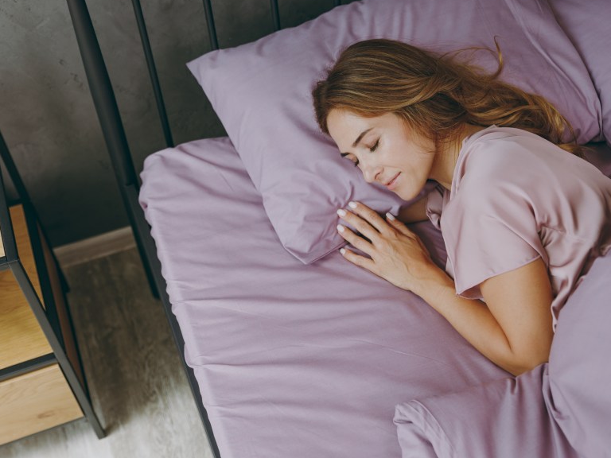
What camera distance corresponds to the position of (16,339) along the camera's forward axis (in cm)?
126

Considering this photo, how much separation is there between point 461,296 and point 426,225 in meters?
0.25

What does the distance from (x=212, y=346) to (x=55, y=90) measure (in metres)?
0.82

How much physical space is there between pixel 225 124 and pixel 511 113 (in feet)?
1.88

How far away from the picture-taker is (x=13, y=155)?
158cm

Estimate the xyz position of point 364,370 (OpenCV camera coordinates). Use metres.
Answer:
(0.10, 0.23, 1.01)

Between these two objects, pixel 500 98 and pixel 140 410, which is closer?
pixel 500 98

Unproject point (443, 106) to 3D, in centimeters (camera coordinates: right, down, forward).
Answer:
(25, -22, 109)

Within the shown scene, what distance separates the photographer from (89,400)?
4.63 feet

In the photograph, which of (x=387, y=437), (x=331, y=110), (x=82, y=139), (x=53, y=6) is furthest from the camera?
(x=82, y=139)

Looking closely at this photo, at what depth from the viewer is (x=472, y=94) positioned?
3.68ft

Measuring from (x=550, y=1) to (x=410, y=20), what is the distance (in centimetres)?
38

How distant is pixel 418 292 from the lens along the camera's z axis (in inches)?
44.1

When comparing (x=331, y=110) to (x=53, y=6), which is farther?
(x=53, y=6)

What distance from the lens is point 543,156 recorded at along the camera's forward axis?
97 cm

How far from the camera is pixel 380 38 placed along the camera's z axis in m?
1.21

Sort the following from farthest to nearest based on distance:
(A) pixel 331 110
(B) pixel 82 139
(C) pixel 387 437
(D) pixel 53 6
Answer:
1. (B) pixel 82 139
2. (D) pixel 53 6
3. (A) pixel 331 110
4. (C) pixel 387 437

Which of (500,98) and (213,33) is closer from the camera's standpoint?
(500,98)

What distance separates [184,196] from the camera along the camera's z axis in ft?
4.21

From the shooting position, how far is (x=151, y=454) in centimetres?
147

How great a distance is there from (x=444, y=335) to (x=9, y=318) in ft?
2.96

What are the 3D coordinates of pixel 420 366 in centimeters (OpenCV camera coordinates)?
(19, 23, 102)

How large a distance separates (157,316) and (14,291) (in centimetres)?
47
